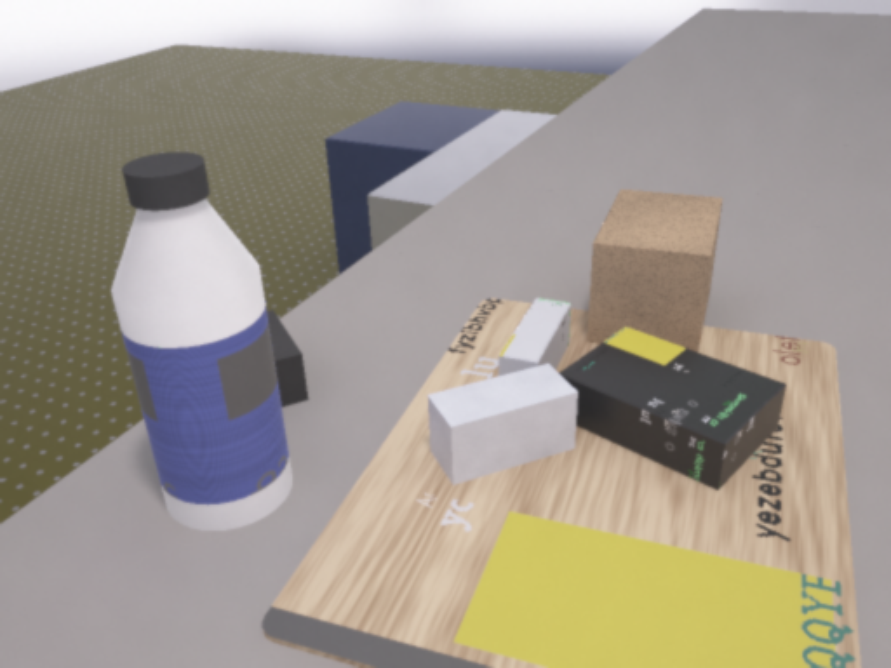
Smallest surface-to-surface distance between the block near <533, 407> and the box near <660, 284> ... 0.082 metres
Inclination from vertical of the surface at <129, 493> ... 90°
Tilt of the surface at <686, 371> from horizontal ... 0°
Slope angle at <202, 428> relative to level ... 90°
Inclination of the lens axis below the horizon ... 30°
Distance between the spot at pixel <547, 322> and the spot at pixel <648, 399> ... 0.085 metres
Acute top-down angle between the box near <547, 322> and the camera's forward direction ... 23°
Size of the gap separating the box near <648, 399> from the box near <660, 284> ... 0.022 metres
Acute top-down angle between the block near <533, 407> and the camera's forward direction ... 68°
